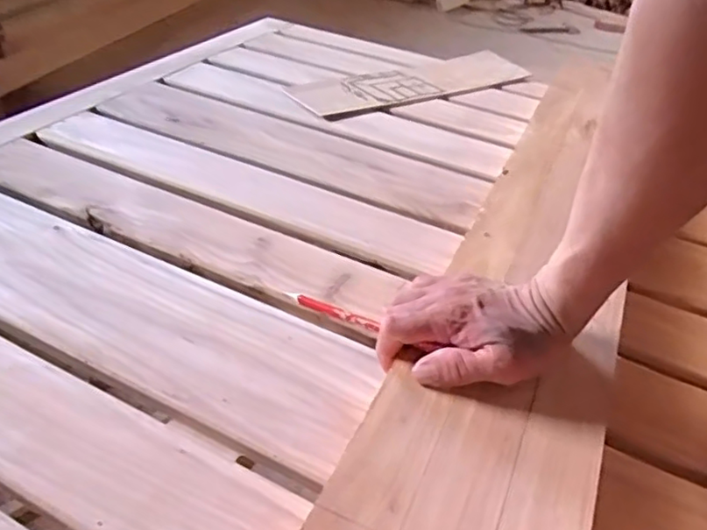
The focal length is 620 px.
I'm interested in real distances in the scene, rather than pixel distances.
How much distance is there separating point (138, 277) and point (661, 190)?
44.7 cm

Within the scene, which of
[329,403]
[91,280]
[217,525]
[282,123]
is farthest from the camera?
[282,123]

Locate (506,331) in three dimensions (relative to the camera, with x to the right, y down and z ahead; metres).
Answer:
(0.105, 0.046, 0.428)

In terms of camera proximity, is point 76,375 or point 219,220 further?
point 219,220

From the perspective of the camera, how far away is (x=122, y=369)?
19.56 inches

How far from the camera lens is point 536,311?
0.447 m

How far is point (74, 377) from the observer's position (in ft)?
1.597

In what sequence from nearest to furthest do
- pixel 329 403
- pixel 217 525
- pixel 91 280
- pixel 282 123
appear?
pixel 217 525, pixel 329 403, pixel 91 280, pixel 282 123

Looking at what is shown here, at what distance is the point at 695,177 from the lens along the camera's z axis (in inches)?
14.35

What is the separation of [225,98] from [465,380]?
0.656 meters

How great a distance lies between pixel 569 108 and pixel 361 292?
18.98 inches

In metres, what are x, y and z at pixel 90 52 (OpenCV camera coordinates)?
(-0.875, -0.708, 2.078)

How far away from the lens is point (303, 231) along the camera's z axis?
26.86 inches

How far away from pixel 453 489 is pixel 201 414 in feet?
0.656

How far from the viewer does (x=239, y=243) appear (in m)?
0.646

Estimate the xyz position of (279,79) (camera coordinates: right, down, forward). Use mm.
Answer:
(-120, -299, 1005)

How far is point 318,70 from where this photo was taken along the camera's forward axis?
3.424 feet

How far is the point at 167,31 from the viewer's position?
2.443 meters

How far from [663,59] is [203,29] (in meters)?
2.621

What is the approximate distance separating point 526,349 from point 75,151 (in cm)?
60.9

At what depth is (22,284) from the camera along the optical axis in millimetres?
566

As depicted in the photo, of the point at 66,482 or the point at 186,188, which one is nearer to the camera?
the point at 66,482

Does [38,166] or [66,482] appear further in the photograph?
[38,166]
